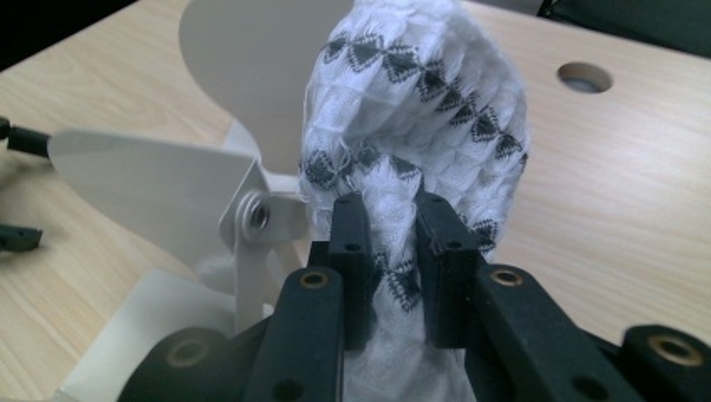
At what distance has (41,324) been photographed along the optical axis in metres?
0.239

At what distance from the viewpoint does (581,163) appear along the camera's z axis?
11.49 inches

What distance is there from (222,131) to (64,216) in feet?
0.464

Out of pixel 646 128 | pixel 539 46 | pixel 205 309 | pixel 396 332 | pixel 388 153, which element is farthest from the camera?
pixel 539 46

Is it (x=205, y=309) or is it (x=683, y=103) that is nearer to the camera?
(x=205, y=309)

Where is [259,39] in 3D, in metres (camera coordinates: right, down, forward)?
(-0.047, -0.079, 0.178)

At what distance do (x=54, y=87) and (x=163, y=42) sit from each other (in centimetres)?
12.3

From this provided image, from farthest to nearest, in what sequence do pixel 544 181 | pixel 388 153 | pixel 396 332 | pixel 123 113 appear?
1. pixel 123 113
2. pixel 544 181
3. pixel 388 153
4. pixel 396 332

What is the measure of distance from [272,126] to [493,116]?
141mm

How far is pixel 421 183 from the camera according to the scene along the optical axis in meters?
0.116

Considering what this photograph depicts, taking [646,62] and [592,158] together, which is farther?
[646,62]

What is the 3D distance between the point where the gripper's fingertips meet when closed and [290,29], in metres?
0.113

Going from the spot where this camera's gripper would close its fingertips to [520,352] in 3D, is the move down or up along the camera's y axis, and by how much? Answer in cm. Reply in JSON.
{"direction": "down", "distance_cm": 1.7}

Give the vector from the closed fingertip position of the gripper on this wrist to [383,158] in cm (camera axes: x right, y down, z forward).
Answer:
(0.0, -2.0, 0.1)

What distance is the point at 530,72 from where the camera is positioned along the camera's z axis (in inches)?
14.18

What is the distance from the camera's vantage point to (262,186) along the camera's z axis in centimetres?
12.4

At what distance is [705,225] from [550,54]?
0.699ft

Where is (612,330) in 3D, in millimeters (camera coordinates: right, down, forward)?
(155, 79, 218)

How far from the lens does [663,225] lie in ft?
0.840

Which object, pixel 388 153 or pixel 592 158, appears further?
pixel 592 158

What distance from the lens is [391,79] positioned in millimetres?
96

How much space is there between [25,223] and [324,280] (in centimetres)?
33.4

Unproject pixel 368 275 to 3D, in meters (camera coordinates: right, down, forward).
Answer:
(0.003, 0.016, 0.080)

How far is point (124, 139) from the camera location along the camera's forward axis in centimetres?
12.9

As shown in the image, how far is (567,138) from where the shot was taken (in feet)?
1.012

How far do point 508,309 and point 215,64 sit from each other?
0.623 feet

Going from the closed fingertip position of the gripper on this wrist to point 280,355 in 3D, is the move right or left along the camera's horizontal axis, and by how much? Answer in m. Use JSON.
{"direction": "left", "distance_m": 0.020}
